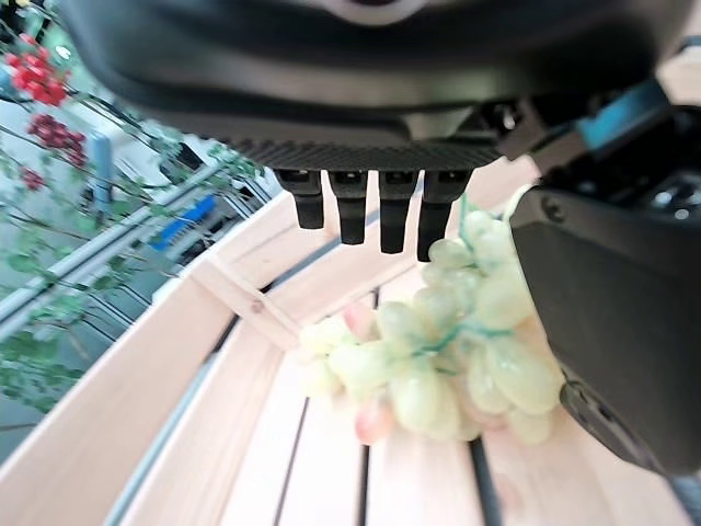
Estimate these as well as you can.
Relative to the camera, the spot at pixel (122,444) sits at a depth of 21.2 centimetres.
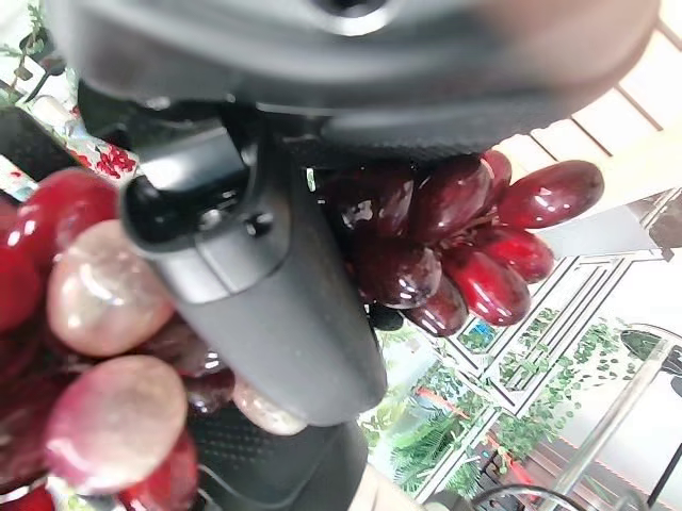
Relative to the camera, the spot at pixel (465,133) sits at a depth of 6.4 centimetres.
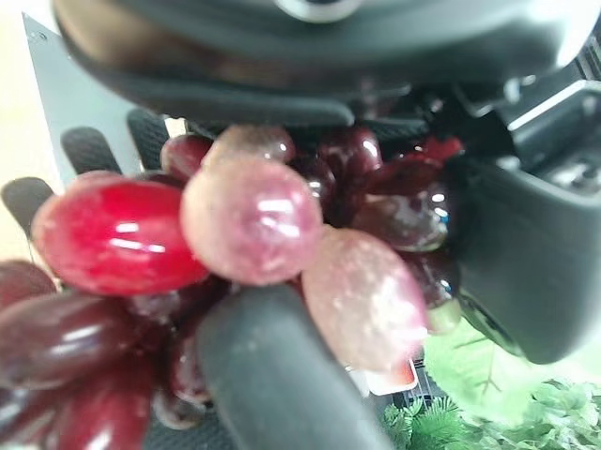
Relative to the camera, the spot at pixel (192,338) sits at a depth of 6.6 centimetres.
